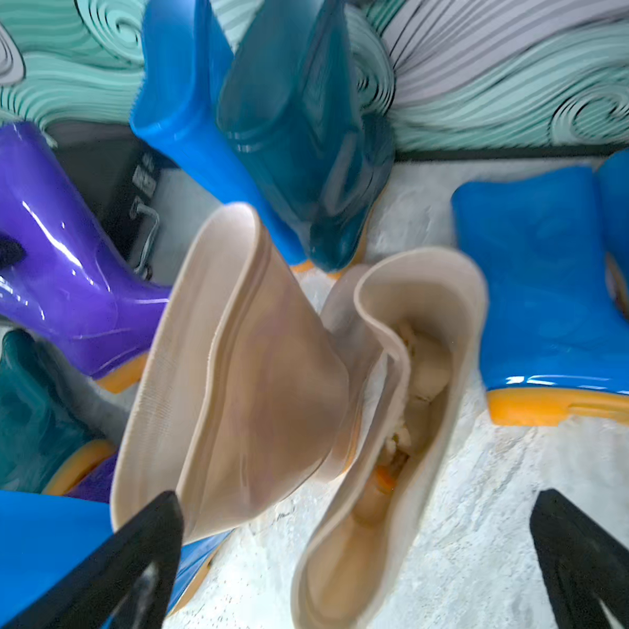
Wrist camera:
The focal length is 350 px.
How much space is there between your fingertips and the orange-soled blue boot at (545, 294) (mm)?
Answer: 347
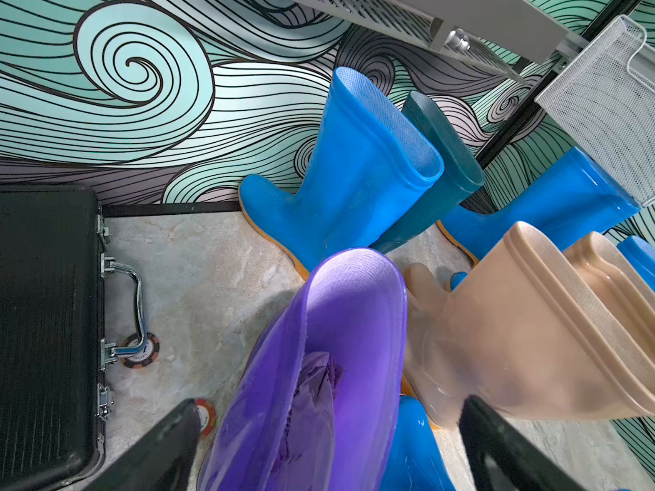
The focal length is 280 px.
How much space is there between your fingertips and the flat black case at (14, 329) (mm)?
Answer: 325
